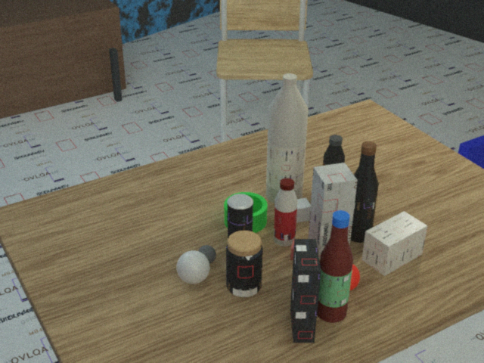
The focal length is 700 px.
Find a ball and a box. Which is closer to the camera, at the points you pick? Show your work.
Ball: pixel (208, 252), depth ~ 145.2 cm
Box: pixel (305, 290), depth ~ 122.0 cm
Compare the depths: 122.0 < 145.2
Answer: box
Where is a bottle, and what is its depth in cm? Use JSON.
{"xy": [336, 271], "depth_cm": 126.5}
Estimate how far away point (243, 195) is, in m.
1.45
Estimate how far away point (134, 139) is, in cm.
357.5
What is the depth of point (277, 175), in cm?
161.4
